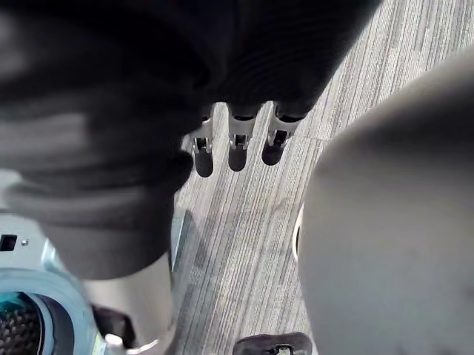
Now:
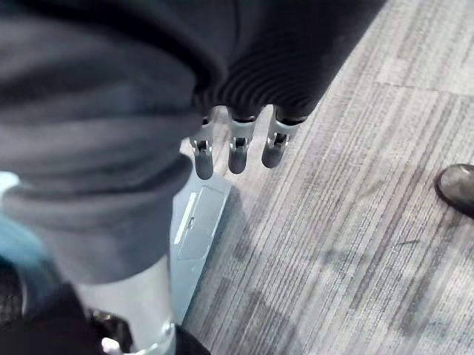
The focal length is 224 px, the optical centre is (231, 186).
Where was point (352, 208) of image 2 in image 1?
[271, 218]
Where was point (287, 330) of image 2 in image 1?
[241, 310]
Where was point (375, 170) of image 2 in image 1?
[281, 191]
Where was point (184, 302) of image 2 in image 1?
hidden
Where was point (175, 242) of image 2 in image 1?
hidden
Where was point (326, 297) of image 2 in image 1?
[263, 281]
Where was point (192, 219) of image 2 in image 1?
hidden
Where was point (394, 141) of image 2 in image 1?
[290, 171]
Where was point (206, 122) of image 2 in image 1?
on the gripper
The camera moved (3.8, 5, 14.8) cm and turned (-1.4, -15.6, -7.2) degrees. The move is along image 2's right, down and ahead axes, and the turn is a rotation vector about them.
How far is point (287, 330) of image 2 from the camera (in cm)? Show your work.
Same point in image 1: (241, 310)
Lens distortion: small
With the camera's turn undone = (241, 310) rotated by (1.4, 15.6, 7.2) degrees = (288, 312)
Parallax in y = 312 − 330 = -18 px
Pixels from centre = 312 − 186 = 126 px
Depth = (focal length × move down − pixels from centre × move ahead) / parallax = (224 × 5 − 126 × 14.8) / (-18) = (1120 − 1864.8) / (-18) = -744.8 / (-18) = 41.4 cm
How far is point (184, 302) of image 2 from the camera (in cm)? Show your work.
Same point in image 1: hidden, so can't triangulate
Depth by eye ≈ 46.7 cm
